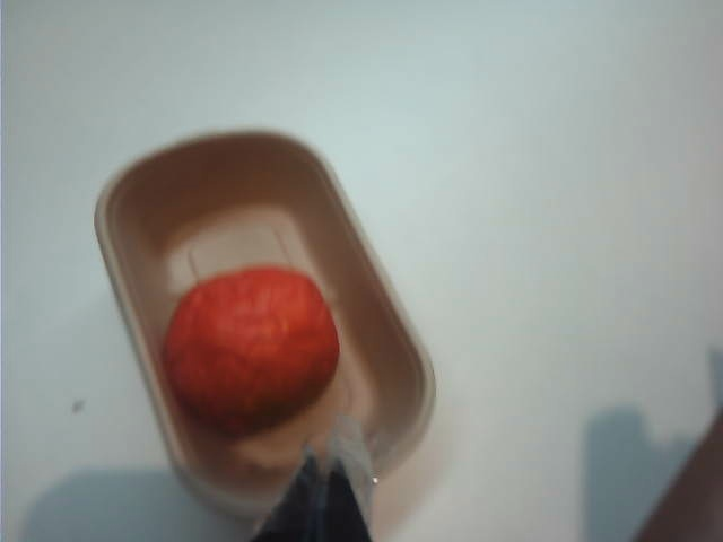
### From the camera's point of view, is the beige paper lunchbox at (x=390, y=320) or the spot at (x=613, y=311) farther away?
The spot at (x=613, y=311).

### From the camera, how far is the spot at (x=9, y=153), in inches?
Approx. 11.3 in.

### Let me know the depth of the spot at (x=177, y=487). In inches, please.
Approx. 9.2 in.

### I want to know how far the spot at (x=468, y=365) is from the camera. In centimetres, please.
Approx. 27.6 cm.

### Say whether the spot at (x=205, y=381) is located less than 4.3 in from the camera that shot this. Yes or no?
No.

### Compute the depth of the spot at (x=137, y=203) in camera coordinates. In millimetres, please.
Approx. 250 mm.

